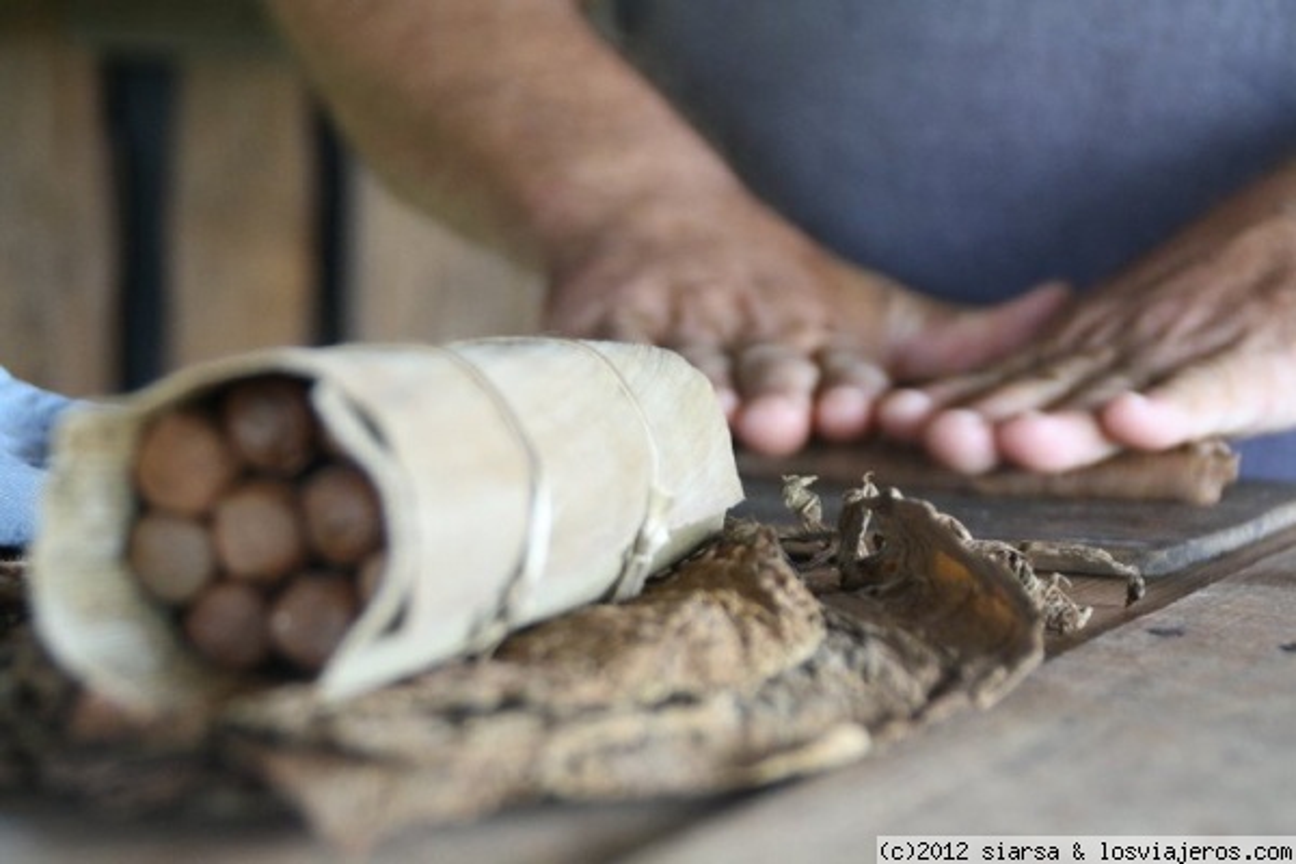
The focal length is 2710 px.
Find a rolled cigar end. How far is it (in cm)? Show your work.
Location: (260, 532)
Edges: (258, 480), (260, 582)
Size in pixels = √((260 − 258)² + (582 − 480)²) = 102 px
Actual size ≈ 1.8 cm
Depth = focal length × actual size / size in pixels = 2710 × 1.8 / 102 = 47.8 cm
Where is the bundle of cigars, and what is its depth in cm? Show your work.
Location: (361, 513)
Edges: (31, 577), (731, 441)
Size in pixels = √((731 − 31)² + (577 − 441)²) = 713 px
Actual size ≈ 12.7 cm
Depth = focal length × actual size / size in pixels = 2710 × 12.7 / 713 = 48.3 cm
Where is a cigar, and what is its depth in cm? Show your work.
Location: (184, 463)
Edges: (178, 513), (191, 409)
Size in pixels = √((191 − 178)² + (513 − 409)²) = 105 px
Actual size ≈ 1.9 cm
Depth = focal length × actual size / size in pixels = 2710 × 1.9 / 105 = 49.0 cm
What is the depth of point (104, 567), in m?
0.48
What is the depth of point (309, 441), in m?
0.48
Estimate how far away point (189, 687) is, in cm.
47.9
